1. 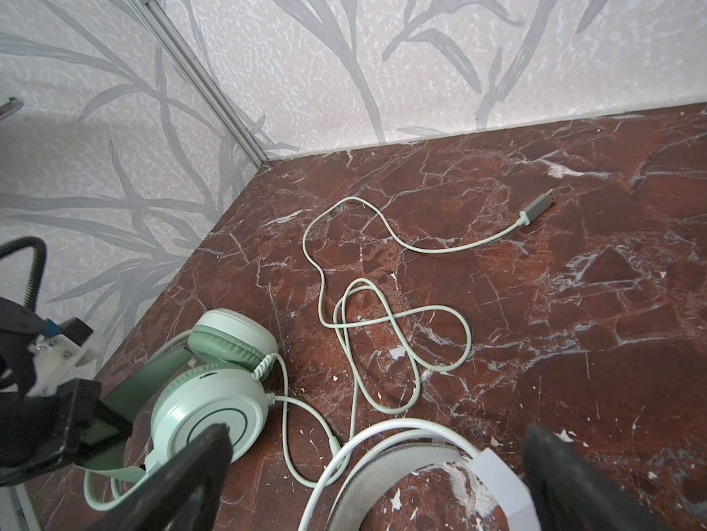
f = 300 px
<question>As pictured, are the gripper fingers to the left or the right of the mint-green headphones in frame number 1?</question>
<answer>right</answer>
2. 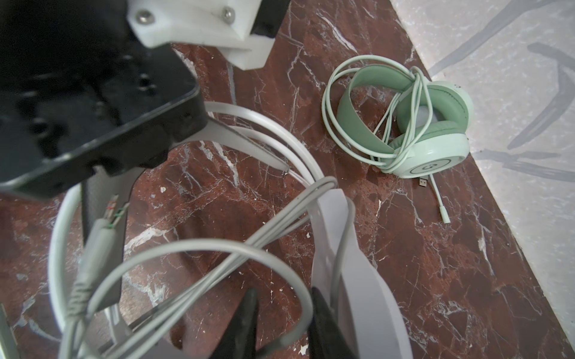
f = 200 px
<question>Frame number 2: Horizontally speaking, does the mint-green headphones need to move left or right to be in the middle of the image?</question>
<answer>left</answer>
